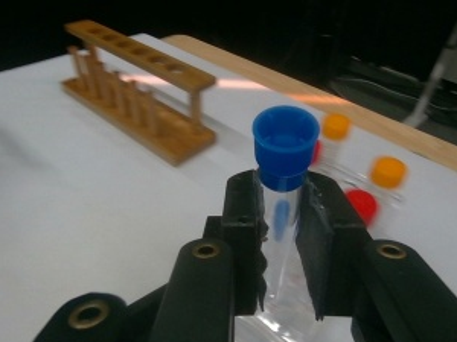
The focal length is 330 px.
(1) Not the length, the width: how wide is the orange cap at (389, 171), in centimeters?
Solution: 2.0 centimeters
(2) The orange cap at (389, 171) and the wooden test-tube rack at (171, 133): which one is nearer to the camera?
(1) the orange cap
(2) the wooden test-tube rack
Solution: 1
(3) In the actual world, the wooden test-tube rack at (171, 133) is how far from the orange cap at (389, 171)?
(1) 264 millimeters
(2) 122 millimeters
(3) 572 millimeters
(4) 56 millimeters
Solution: 1
